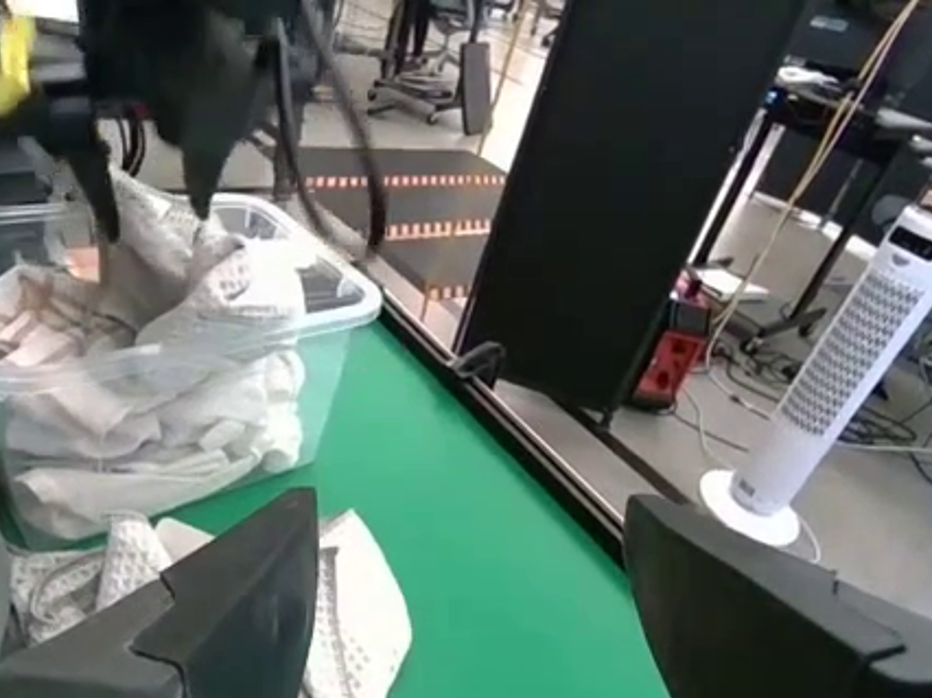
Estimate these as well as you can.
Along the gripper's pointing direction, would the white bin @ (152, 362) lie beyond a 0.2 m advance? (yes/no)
yes
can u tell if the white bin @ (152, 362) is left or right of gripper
left
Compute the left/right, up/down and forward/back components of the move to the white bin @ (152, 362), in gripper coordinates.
left: 0.155 m, down: 0.064 m, forward: 0.274 m
